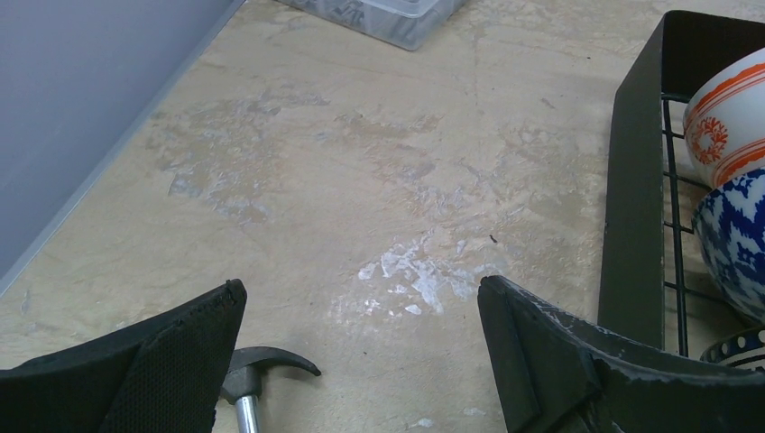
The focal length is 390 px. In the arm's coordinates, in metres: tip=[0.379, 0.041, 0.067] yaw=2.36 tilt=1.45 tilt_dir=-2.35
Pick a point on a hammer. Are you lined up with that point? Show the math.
Hammer: at (253, 360)
Going straight down, the gripper lands at: (374, 333)
Offset right in the image ≈ -0.053 m
Offset up in the image ≈ -0.017 m
Image right, in the arm's axes = (cos(yaw), sin(yaw)) = (cos(2.36), sin(2.36)) = (-0.710, 0.704)
Image up, in the arm's axes = (-sin(yaw), cos(yaw)) = (-0.704, -0.710)
Move = offset right × image right + offset up × image up = -0.053 × (-0.710, 0.704) + (-0.017) × (-0.704, -0.710) = (0.050, -0.025) m
Target = tip + move = (0.379, 0.041) + (0.050, -0.025) = (0.429, 0.016) m
Length of the move = √(0.050² + (-0.025)²) = 0.056 m
Lined up (within 0.02 m)? 0.056 ≥ 0.02, so no
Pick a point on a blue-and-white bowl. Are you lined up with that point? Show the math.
Blue-and-white bowl: at (729, 216)
Going straight down, the gripper lands at: (374, 333)
Offset right in the image ≈ 0.142 m
Offset up in the image ≈ 0.022 m
Image right, in the arm's axes = (cos(yaw), sin(yaw)) = (cos(2.36), sin(2.36)) = (-0.710, 0.704)
Image up, in the arm's axes = (-sin(yaw), cos(yaw)) = (-0.704, -0.710)
Move = offset right × image right + offset up × image up = 0.142 × (-0.710, 0.704) + 0.022 × (-0.704, -0.710) = (-0.116, 0.084) m
Target = tip + move = (0.379, 0.041) + (-0.116, 0.084) = (0.263, 0.125) m
Length of the move = √((-0.116)² + 0.084²) = 0.143 m
Lined up (within 0.02 m)? 0.143 ≥ 0.02, so no
